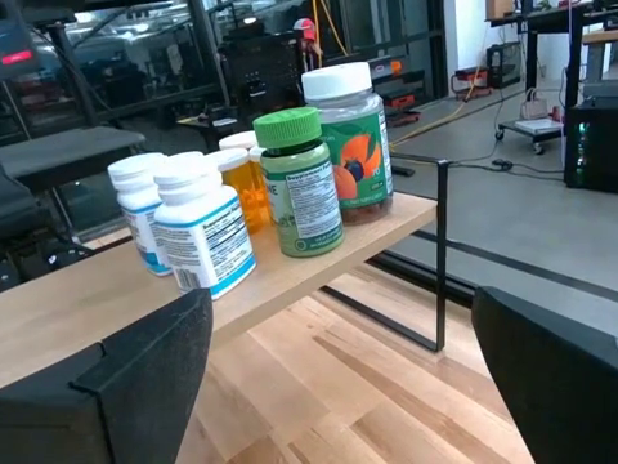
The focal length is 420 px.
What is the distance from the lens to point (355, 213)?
1.064ft

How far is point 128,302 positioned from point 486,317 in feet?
0.847

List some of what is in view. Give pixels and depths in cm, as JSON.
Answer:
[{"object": "larger white-capped jar", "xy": [349, 139], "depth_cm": 30.3}]

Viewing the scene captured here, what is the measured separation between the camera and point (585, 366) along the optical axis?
0.069 meters

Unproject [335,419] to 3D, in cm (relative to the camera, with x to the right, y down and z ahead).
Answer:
(2.2, 15.4, 34.3)

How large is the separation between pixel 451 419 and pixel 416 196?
179 millimetres

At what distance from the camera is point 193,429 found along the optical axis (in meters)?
0.360

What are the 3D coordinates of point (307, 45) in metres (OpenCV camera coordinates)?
(-0.011, -1.116, 2.509)

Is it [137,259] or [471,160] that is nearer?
[137,259]

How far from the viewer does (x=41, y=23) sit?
3.752ft

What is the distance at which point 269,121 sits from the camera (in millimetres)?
271

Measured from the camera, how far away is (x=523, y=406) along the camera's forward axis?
86 mm

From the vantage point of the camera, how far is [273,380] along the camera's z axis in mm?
397

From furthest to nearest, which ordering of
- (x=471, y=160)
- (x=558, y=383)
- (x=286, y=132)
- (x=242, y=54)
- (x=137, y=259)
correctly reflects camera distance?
(x=471, y=160) → (x=242, y=54) → (x=137, y=259) → (x=286, y=132) → (x=558, y=383)

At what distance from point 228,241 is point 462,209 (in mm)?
2520

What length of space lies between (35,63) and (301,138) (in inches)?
37.08

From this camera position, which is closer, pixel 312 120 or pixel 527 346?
pixel 527 346

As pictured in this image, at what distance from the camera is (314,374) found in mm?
394
